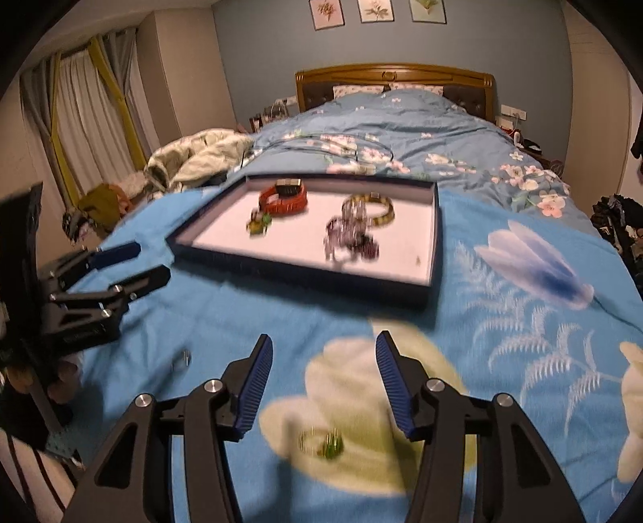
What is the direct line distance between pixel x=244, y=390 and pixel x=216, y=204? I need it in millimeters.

about 324 mm

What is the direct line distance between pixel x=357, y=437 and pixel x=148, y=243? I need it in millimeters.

about 392 mm

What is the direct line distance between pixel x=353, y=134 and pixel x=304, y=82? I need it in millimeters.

about 1704 mm

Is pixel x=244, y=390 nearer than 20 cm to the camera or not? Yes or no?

yes

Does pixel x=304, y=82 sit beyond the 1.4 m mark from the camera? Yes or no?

yes

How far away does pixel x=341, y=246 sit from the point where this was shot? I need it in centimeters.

about 24.6 cm

